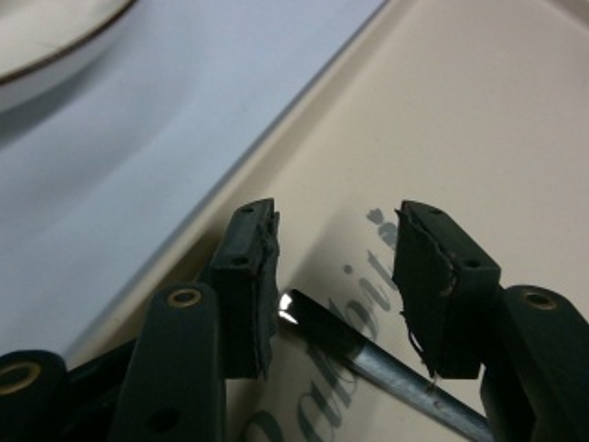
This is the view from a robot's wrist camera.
Question: What is the depth value of the handle at x=370, y=360 (cm)? Answer in JSON.
Answer: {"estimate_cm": 10.4}

Question: Say which is more distant from the camera: the spot at pixel x=453, y=308 or the spot at pixel x=188, y=124. Answer in JSON.
Answer: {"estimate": "spot at pixel x=188, y=124"}

Question: Which of the spot at pixel x=140, y=140 and the spot at pixel x=558, y=93 is the camera farther from? Answer in JSON.
Answer: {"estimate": "spot at pixel x=558, y=93"}

Question: How far back from the lens is the spot at pixel x=376, y=328 (cm)? Answer in JSON.
Answer: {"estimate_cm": 11.2}

Question: Is the spot at pixel x=516, y=48 set back farther from the camera than the spot at pixel x=315, y=308? Answer in JSON.
Answer: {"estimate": true}

